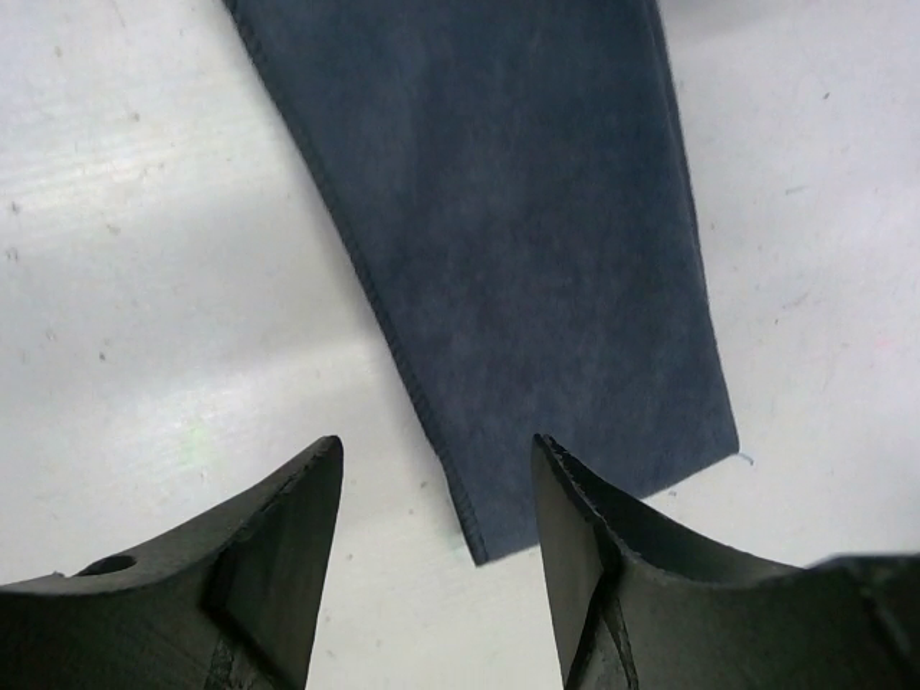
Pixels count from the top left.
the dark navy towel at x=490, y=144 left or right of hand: Right.
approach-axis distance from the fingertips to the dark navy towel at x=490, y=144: 0.126m.
